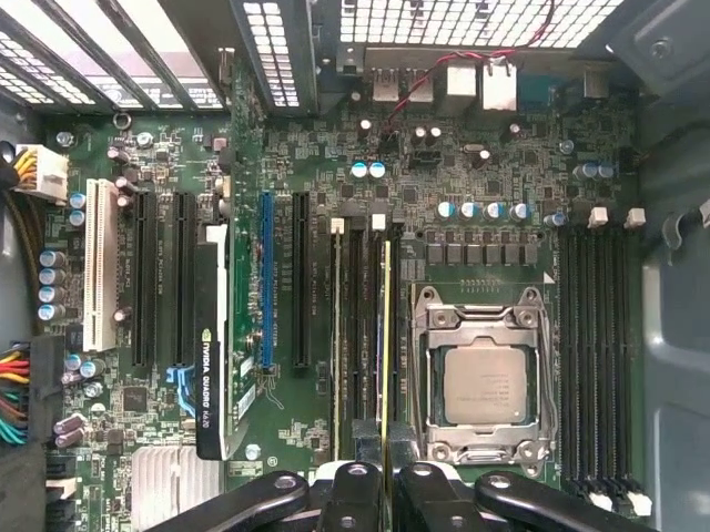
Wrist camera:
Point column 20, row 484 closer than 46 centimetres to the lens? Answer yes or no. yes
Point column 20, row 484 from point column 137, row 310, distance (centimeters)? 8.6 centimetres
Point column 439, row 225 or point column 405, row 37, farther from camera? point column 439, row 225
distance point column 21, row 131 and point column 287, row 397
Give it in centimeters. 19.2 centimetres
